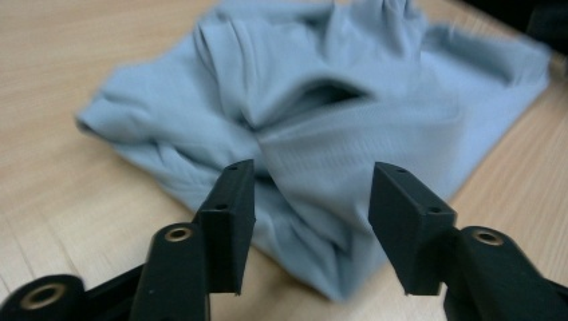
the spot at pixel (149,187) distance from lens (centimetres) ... 15
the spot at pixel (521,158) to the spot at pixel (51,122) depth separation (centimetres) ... 6
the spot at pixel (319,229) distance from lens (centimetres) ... 12
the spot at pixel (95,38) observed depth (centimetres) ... 21
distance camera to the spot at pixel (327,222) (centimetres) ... 12
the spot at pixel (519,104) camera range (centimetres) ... 26
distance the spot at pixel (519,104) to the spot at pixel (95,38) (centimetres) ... 36
